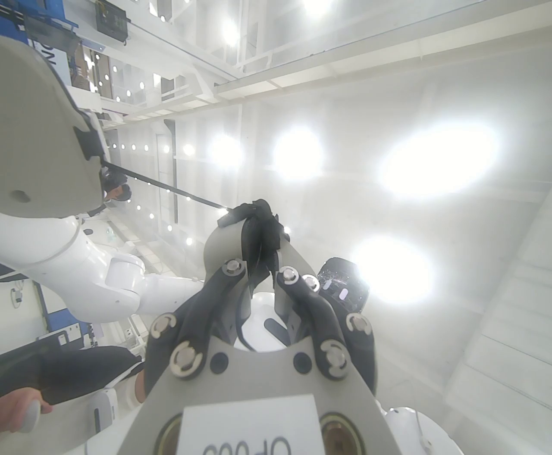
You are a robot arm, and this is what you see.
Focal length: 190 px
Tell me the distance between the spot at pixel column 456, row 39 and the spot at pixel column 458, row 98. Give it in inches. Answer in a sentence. distance from the spot at pixel column 456, row 39 to the spot at pixel column 458, row 98 is roughly 28.3 in
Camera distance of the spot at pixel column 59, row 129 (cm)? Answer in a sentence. Seen from the camera, the spot at pixel column 59, row 129 lies at a depth of 6.4 cm.
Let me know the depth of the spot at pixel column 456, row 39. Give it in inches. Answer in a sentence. The depth of the spot at pixel column 456, row 39 is 101.4 in.
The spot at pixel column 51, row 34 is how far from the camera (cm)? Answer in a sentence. The spot at pixel column 51, row 34 lies at roughly 349.8 cm from the camera.
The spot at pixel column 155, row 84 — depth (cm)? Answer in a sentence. From the viewpoint of this photo, the spot at pixel column 155, row 84 is 534.2 cm away.
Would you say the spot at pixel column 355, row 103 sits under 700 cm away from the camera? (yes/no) yes
